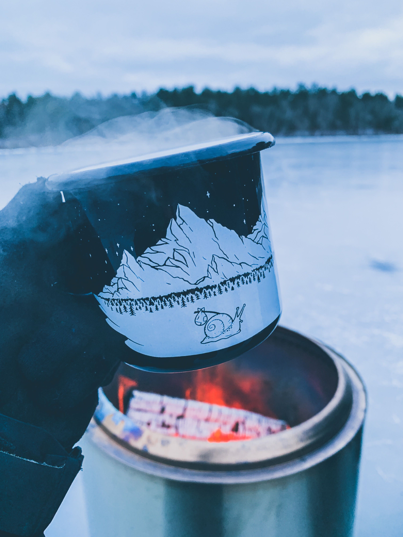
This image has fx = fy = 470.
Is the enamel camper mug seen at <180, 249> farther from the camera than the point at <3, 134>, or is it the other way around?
The farther one is the point at <3, 134>.
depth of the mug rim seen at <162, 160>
Depth: 6.8 inches.
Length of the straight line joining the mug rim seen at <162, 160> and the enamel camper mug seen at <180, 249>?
About 1.3 inches, straight-line.
